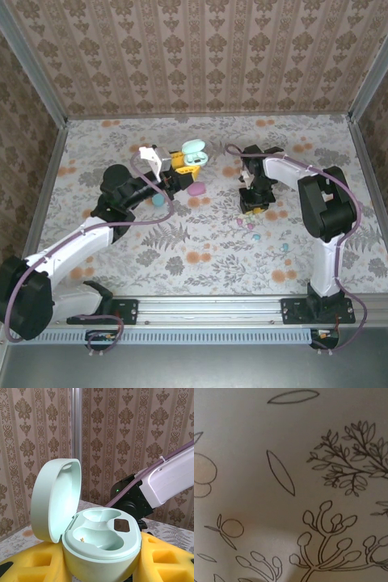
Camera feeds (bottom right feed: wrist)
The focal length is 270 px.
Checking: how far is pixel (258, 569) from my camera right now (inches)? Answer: 3 inches
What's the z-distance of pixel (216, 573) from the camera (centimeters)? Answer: 9 centimeters
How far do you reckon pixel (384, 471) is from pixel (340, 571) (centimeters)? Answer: 3 centimeters
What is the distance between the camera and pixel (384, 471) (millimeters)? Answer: 70 millimeters
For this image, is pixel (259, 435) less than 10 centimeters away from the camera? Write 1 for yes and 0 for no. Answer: 1
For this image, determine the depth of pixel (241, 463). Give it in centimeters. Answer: 7 centimeters
